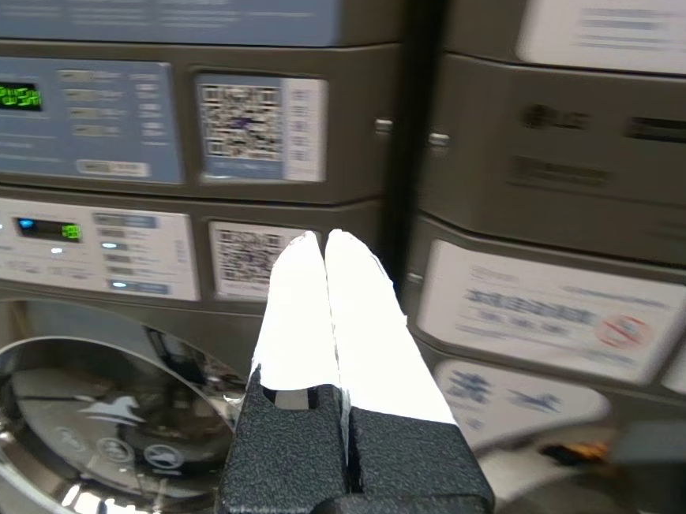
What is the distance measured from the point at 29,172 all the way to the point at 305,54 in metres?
0.278

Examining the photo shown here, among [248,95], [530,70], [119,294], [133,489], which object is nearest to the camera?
[530,70]

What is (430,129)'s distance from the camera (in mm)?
419

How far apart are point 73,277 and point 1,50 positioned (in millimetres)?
231

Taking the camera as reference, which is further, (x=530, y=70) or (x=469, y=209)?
(x=469, y=209)

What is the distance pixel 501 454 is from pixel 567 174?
0.327 m

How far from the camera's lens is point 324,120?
1.351 feet

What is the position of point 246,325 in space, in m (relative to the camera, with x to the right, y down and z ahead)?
(-0.105, 0.073, 0.543)

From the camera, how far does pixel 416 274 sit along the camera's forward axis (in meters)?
0.488

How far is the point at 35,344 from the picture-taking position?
0.608m

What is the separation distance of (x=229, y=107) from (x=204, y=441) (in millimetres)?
475

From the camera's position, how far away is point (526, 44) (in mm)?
347

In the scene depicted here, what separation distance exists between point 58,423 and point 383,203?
23.05 inches

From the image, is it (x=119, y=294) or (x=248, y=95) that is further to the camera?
(x=119, y=294)

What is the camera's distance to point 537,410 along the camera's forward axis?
52.0 cm

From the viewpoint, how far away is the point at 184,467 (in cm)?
72.3

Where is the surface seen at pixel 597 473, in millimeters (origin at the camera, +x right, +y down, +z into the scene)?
(263, 226, 563)

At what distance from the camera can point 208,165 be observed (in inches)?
17.19

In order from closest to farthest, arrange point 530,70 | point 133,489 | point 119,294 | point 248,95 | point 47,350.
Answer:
point 530,70 < point 248,95 < point 119,294 < point 47,350 < point 133,489

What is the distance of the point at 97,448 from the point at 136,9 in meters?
0.628

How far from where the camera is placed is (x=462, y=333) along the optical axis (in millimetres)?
490

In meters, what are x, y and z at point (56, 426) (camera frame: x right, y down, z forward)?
(-0.426, 0.252, 0.711)

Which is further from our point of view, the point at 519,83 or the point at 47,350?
the point at 47,350
